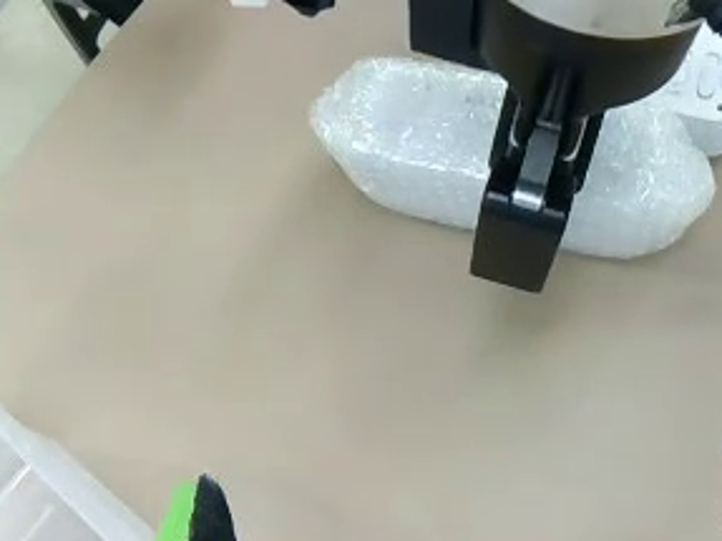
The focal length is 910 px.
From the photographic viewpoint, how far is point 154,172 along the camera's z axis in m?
0.504

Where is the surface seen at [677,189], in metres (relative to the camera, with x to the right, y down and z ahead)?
(0.131, -0.033, 0.359)

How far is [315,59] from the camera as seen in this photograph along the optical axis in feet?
1.641

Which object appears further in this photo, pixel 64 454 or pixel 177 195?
pixel 177 195

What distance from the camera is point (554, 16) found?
21.3 cm

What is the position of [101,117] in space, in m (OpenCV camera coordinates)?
(-0.155, -0.090, 0.522)

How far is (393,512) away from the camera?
1.396 feet

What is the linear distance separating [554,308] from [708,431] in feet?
0.313

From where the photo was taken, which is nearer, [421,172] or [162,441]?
[421,172]

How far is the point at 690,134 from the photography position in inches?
16.12

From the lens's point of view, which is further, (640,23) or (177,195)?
(177,195)

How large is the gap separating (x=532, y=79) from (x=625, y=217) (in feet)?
0.428

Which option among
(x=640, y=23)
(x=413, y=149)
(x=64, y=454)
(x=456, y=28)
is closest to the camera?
(x=640, y=23)

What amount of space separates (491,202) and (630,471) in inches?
7.54

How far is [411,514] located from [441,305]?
0.103 metres

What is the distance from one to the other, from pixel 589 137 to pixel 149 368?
0.899 feet

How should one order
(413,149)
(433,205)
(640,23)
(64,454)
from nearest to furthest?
1. (640,23)
2. (413,149)
3. (433,205)
4. (64,454)

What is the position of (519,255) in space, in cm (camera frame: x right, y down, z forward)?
(5.3, -0.5, 30.3)

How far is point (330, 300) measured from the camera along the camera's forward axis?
0.461 m

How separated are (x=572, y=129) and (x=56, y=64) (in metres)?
1.517

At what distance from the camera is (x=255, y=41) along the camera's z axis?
51.3 centimetres

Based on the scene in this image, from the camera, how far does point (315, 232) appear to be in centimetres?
47.2

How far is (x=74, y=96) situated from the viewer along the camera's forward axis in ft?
1.743
